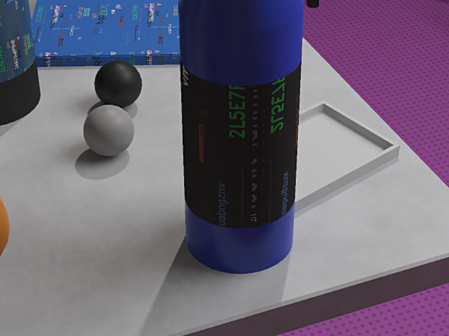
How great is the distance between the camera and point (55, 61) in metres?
0.927

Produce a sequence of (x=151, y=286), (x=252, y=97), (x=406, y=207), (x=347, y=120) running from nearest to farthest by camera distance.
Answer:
1. (x=252, y=97)
2. (x=151, y=286)
3. (x=406, y=207)
4. (x=347, y=120)

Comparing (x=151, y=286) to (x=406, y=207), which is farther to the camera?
(x=406, y=207)

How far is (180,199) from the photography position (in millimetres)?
775

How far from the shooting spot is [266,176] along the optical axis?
2.177 ft

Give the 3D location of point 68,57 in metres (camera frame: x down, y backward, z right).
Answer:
(-0.099, -0.925, -0.138)

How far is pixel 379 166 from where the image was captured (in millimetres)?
807

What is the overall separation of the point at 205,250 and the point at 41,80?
285 millimetres

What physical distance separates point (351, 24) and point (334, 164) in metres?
1.533

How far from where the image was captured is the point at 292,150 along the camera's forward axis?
0.671m

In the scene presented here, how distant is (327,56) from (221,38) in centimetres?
160.3

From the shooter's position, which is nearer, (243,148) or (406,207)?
(243,148)

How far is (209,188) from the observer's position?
0.672 m

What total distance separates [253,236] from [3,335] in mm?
173

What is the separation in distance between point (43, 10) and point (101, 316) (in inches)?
16.27

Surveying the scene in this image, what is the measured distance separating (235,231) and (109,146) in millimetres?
158

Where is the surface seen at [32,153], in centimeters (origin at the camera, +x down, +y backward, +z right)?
(-1.1, -82.3, -15.1)

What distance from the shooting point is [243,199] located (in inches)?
26.38

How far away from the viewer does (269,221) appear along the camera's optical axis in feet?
2.255

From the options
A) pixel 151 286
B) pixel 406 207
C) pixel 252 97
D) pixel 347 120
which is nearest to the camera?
pixel 252 97

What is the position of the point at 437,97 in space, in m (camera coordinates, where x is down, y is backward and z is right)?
(-0.139, -2.052, 0.419)

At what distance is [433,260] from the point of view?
0.721 m

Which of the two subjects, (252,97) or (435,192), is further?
(435,192)
